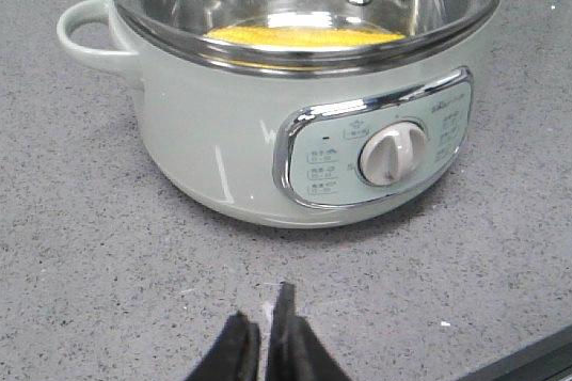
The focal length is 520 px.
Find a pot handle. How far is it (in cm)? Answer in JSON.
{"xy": [120, 63], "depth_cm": 29.3}
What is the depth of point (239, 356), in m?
0.101
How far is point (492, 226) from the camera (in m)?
0.358
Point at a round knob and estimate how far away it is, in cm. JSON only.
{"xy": [393, 154], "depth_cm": 27.8}
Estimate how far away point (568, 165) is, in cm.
39.2
